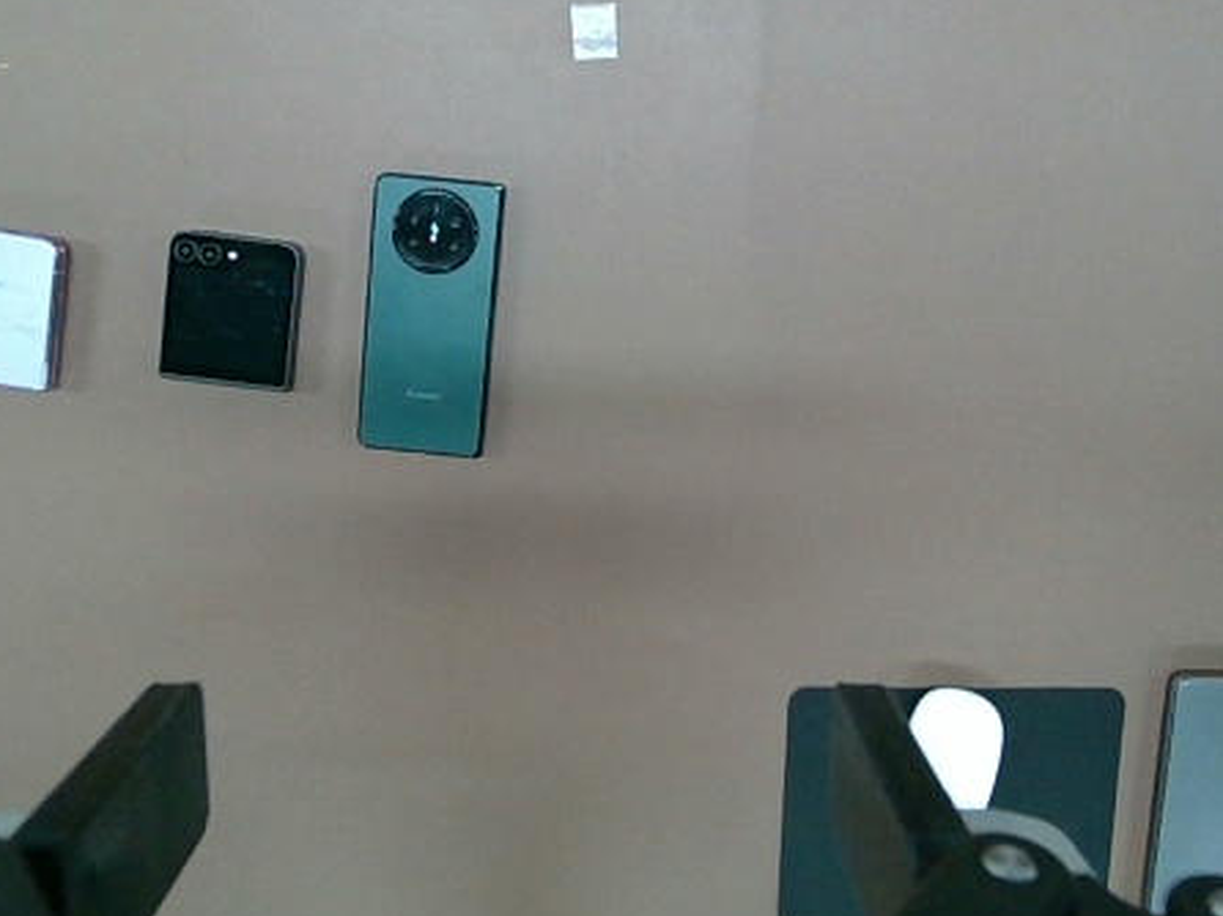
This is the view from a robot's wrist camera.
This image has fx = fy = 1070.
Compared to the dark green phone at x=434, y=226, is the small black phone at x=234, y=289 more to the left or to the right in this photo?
Left.
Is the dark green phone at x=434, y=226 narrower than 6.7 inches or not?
Yes.
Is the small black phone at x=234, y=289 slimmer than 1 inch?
No.
